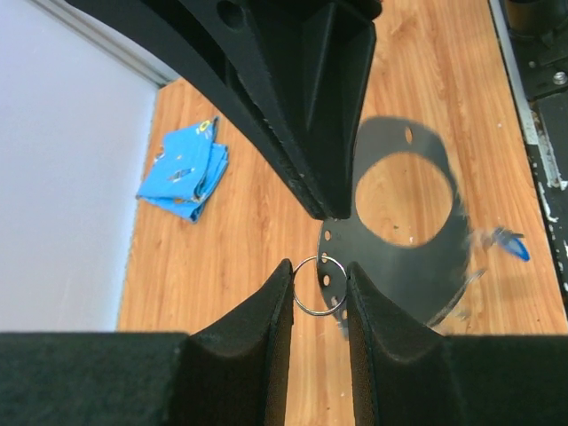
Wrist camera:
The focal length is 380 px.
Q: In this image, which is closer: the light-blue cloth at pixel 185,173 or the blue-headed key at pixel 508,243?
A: The blue-headed key, by the look of it.
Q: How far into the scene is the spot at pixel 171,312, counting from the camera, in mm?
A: The spot at pixel 171,312 sits about 653 mm away.
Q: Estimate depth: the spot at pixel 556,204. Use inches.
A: It's about 13.9 in away.
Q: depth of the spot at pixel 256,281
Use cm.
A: 56.1 cm, roughly.
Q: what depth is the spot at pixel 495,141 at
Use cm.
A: I'd say 40.9 cm.
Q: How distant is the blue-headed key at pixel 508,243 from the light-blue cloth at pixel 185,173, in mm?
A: Estimated: 547 mm.
